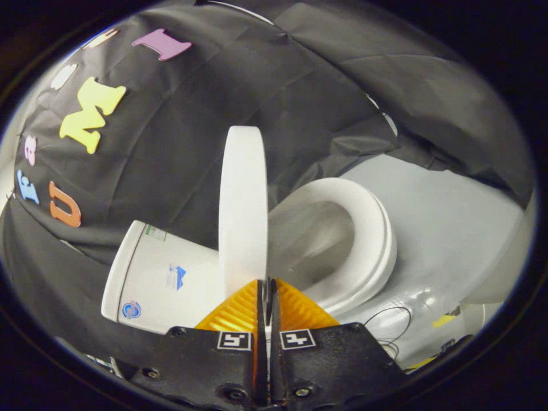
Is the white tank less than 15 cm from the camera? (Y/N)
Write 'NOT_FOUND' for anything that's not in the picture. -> N
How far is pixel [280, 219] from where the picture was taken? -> 48.5 cm
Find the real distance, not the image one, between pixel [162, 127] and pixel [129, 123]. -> 17.9 cm
